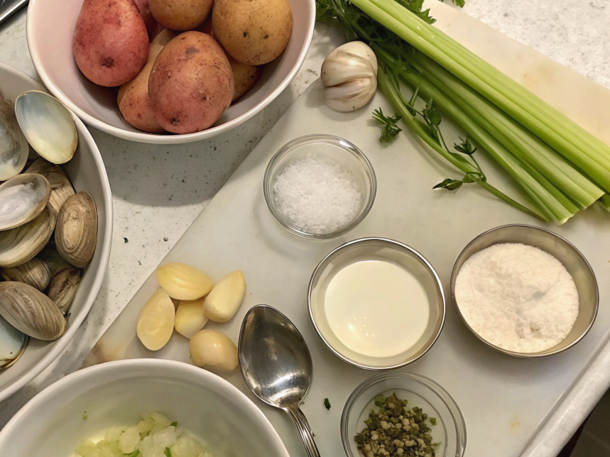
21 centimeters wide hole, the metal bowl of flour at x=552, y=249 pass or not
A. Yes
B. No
A
